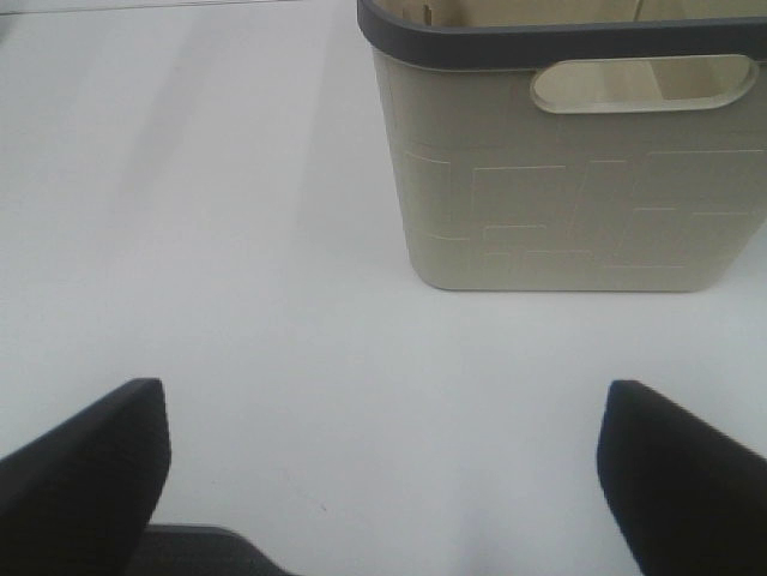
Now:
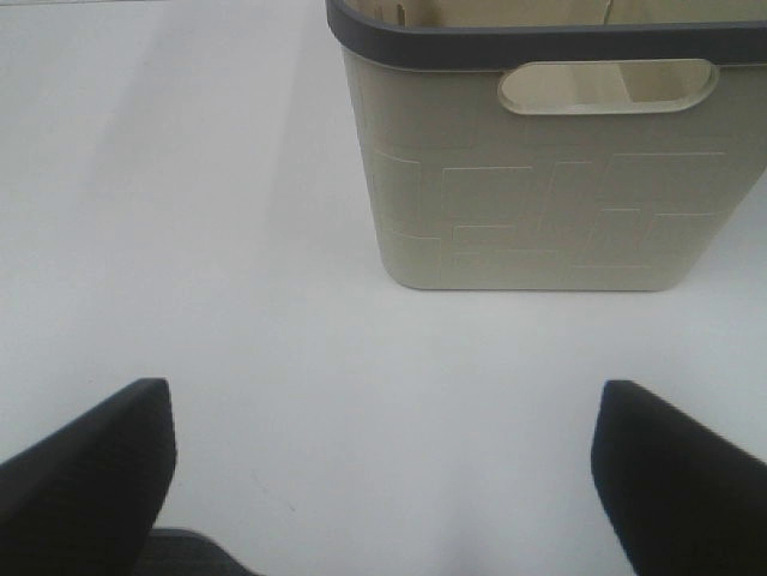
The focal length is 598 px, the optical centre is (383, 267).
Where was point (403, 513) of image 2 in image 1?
[433, 514]
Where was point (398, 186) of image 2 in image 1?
[427, 187]
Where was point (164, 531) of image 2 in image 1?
[197, 528]
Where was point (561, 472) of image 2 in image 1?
[594, 476]
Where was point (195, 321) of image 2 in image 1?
[227, 321]
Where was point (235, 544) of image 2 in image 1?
[266, 542]
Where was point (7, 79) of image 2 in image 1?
[45, 86]
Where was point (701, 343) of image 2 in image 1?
[739, 346]
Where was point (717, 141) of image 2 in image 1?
[756, 137]
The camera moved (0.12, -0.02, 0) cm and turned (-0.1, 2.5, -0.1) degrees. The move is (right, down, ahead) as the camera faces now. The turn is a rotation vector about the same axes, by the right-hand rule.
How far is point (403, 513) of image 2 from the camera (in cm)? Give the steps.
In image 1: (433, 514)
Lens distortion: small
Without the rotation = (433, 514) rotated by (0.1, -2.5, 0.1) degrees = (406, 512)
Parallax in x = 406 - 403 = 3 px, too small to triangulate
Depth by eye ~ 28.3 cm
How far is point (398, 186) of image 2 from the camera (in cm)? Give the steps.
In image 1: (427, 187)
Lens distortion: small
Without the rotation = (427, 187) rotated by (0.1, -2.5, 0.1) degrees = (401, 186)
Parallax in x = 401 - 398 = 3 px, too small to triangulate
Depth by eye ~ 26.8 cm
